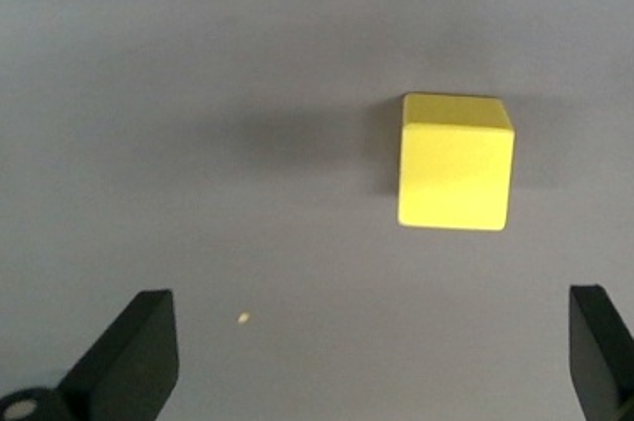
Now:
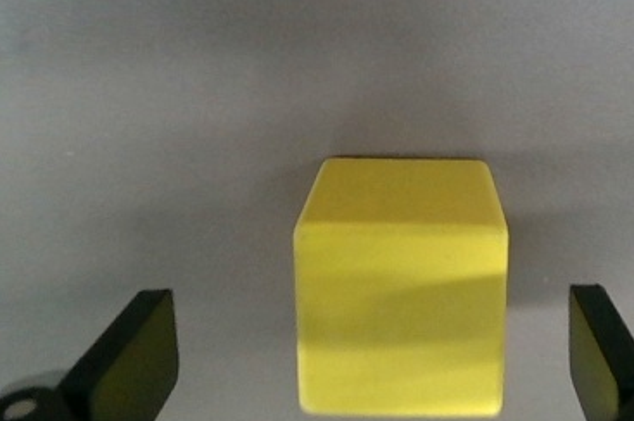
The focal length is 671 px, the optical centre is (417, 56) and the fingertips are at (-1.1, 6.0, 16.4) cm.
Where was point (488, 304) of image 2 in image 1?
[505, 167]
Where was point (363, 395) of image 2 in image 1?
[431, 215]
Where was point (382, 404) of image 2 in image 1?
[440, 221]
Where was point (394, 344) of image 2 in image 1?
[450, 188]
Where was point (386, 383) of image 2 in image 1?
[444, 209]
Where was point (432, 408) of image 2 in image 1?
[466, 224]
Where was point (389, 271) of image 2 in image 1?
[451, 149]
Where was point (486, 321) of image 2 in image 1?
[503, 176]
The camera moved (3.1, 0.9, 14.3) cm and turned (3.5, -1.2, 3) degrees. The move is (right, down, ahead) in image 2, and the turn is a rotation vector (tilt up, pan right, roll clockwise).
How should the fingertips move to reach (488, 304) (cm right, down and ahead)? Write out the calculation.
Same point in image 1: (505, 167)
Lens distortion: small
Corrected for the turn = (505, 167) rotated by (-3.5, 1.2, -3) degrees = (527, 205)
Parallax in y = 205 − 304 = -99 px
Pixels from centre = 205 − 56 = 149 px
Depth = (focal length × move down − pixels from centre × move ahead) ÷ parallax = (671 × 0.9 − 149 × 14.3) ÷ (-99) = (603.9 − 2130.7) ÷ (-99) = -1526.8 ÷ (-99) = 15.4 cm
Right of the camera = (x − centre x) × depth ÷ focal length = (488 − 417) × 15.4 ÷ 671 = 1.6 cm
Down from the camera = (y − centre y) × depth ÷ focal length = (304 − 56) × 15.4 ÷ 671 = 5.7 cm
From the fingertips = (right, down, depth) − fingertips = (1.6, 5.7, 15.4) − (-1.1, 6.0, 16.4) = (2.7, -0.3, -1.0) cm
Between the fingers? maybe
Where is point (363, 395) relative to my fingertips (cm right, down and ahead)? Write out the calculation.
Same point in image 1: (431, 215)
Lens distortion: small
Corrected for the turn = (431, 215) rotated by (-3.5, 1.2, -3) degrees = (455, 258)
Parallax in y = 258 − 395 = -137 px
Pixels from centre = 258 − 56 = 202 px
Depth = (focal length × move down − pixels from centre × move ahead) ÷ parallax = (671 × 0.9 − 202 × 14.3) ÷ (-137) = (603.9 − 2888.6) ÷ (-137) = -2284.7 ÷ (-137) = 16.7 cm
Right of the camera = (x − centre x) × depth ÷ focal length = (363 − 417) × 16.7 ÷ 671 = -1.3 cm
Down from the camera = (y − centre y) × depth ÷ focal length = (395 − 56) × 16.7 ÷ 671 = 8.4 cm
From the fingertips = (right, down, depth) − fingertips = (-1.3, 8.4, 16.7) − (-1.1, 6.0, 16.4) = (-0.2, 2.4, 0.3) cm
Between the fingers? no
